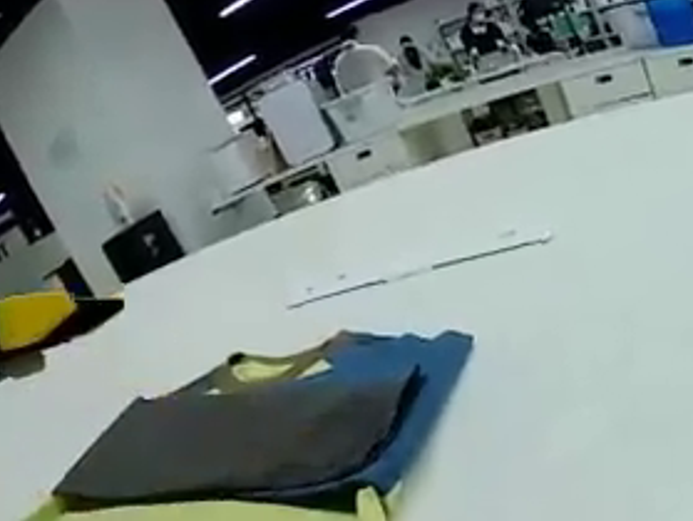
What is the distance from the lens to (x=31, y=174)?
9.476ft

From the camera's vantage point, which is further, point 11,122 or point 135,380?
point 11,122

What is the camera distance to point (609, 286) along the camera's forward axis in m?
0.34

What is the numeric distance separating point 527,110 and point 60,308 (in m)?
4.66

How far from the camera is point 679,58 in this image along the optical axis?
1747mm

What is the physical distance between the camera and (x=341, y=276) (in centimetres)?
61.0

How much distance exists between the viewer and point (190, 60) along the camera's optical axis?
315.5 cm

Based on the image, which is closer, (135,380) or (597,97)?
(135,380)

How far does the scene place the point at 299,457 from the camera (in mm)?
287

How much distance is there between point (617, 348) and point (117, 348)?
0.74 metres

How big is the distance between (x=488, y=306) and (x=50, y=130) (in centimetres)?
309.5

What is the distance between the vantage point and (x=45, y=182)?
112.85 inches

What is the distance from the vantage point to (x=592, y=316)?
31.6cm

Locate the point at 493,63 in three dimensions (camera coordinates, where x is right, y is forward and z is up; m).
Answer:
(1.450, 4.799, 1.980)

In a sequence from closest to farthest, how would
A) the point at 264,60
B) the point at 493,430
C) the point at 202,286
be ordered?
1. the point at 493,430
2. the point at 202,286
3. the point at 264,60

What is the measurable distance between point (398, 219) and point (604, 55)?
86.30 inches

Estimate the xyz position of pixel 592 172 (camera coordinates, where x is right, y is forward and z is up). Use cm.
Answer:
(30.3, 59.6, 11.9)

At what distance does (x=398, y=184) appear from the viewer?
1.01 meters

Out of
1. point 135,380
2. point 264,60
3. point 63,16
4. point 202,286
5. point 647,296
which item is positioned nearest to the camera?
point 647,296

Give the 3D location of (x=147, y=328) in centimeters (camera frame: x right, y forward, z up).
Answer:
(-32.5, 81.3, -10.6)

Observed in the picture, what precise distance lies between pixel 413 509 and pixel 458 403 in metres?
0.08

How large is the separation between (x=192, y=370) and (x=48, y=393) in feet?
1.30
